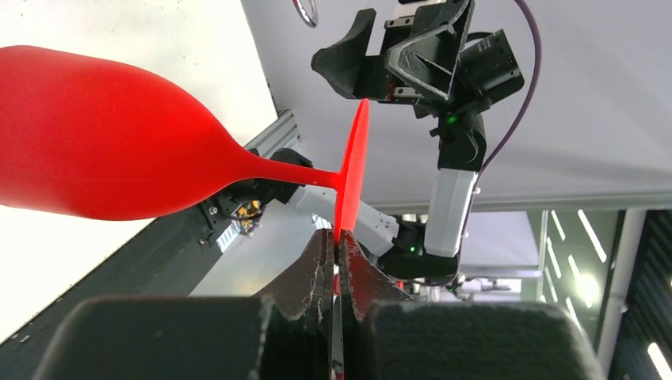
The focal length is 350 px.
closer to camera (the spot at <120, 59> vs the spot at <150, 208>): the spot at <150, 208>
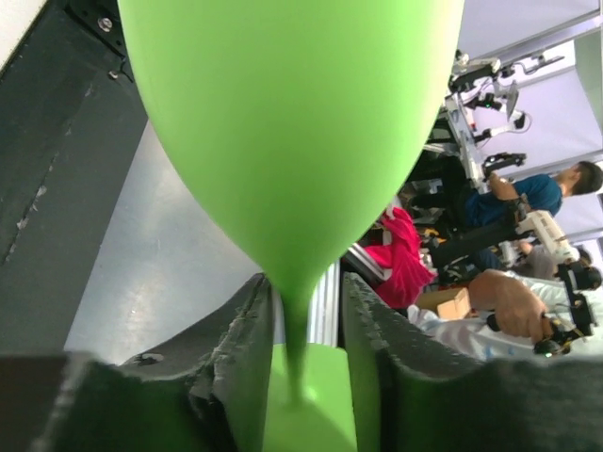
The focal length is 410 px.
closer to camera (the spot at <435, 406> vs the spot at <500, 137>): the spot at <435, 406>
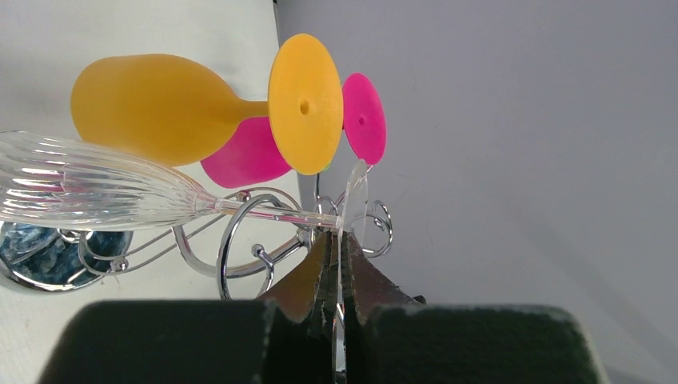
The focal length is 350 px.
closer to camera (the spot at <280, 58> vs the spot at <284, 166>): the spot at <280, 58>
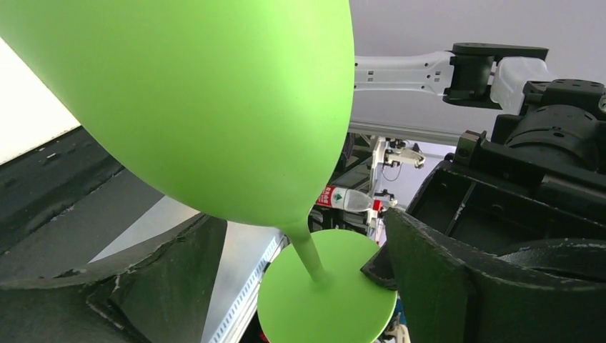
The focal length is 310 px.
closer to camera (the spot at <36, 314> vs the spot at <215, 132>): the spot at <36, 314>
